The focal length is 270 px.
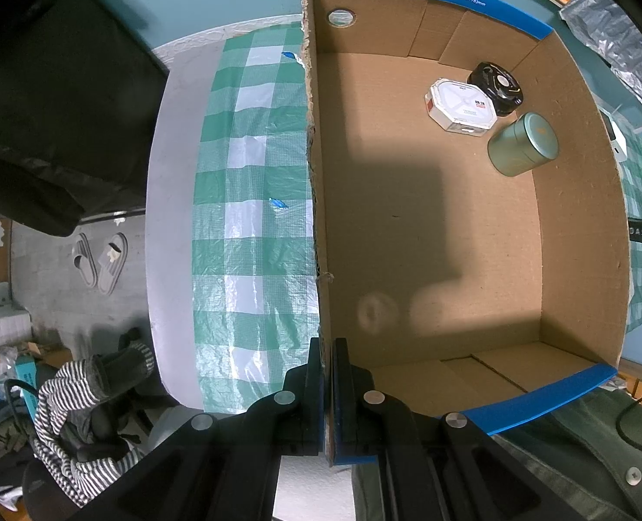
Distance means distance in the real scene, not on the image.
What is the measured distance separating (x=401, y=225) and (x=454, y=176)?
70 millimetres

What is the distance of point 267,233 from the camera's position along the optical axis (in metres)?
0.206

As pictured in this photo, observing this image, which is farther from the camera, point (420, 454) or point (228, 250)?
point (228, 250)

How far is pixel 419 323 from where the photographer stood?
0.664ft

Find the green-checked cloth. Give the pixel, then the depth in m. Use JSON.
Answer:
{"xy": [257, 200], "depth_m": 0.206}

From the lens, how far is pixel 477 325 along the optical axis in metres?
0.202

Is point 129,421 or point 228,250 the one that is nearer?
point 228,250

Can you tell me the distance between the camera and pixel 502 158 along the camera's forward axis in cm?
18.8

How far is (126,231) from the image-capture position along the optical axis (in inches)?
36.59

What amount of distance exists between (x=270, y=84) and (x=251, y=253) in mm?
161

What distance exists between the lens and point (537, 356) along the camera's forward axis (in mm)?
167

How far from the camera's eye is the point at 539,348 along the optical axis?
0.182 metres

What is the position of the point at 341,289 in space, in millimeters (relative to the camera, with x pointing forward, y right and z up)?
(203, 16, -23)

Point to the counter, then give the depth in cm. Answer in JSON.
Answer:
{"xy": [174, 191], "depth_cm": 20.9}

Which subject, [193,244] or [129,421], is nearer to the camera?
[193,244]

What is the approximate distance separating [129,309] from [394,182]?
1180 mm

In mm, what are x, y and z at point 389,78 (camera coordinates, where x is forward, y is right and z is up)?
(206, 64, 175)

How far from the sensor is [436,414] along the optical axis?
0.407 ft

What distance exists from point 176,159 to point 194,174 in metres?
0.029
